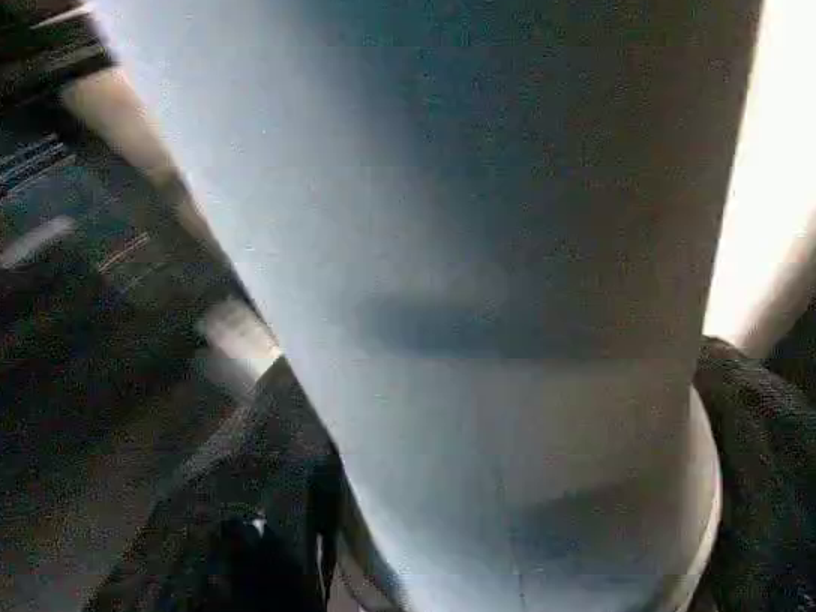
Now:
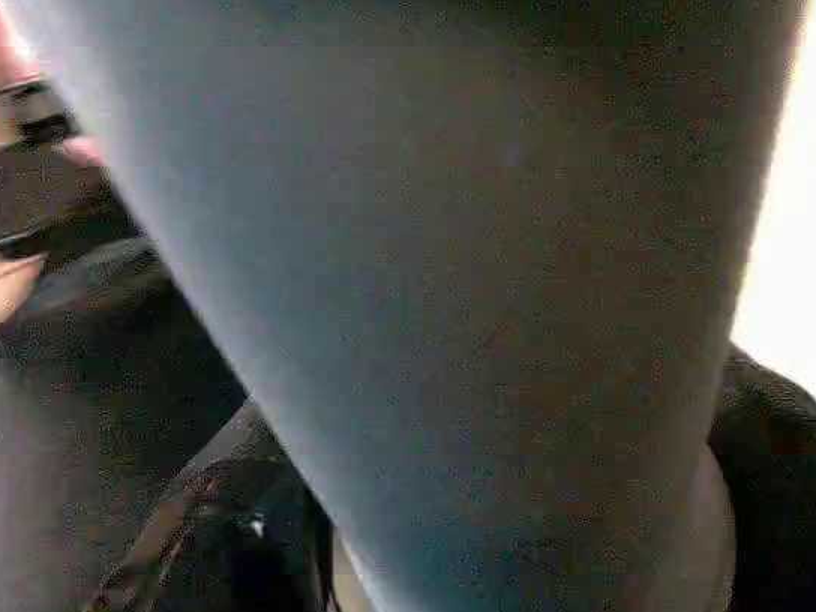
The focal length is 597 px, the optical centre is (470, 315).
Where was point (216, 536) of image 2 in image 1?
on the gripper
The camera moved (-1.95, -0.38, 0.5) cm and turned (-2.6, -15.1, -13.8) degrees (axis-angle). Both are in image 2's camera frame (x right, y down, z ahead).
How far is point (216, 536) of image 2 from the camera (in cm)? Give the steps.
Match in image 1: it moves with the camera, so can't triangulate
Depth by eye ≈ 6.0 cm
